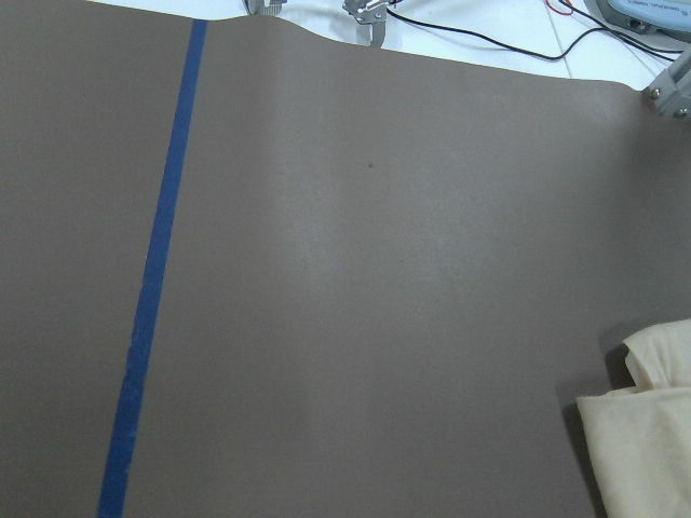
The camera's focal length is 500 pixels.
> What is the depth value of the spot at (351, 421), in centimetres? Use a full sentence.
The photo places the spot at (351, 421) at a depth of 24.5 centimeters.
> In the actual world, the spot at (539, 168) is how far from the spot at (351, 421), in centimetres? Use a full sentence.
The distance separating the spot at (539, 168) and the spot at (351, 421) is roughly 22.8 centimeters.
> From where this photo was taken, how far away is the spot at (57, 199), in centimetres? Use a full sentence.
Seen from the camera, the spot at (57, 199) lies at a depth of 26.8 centimeters.
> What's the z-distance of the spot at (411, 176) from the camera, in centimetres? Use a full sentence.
The spot at (411, 176) sits 32.9 centimeters from the camera.
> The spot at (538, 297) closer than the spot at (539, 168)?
yes
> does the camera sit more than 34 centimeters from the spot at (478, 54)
yes
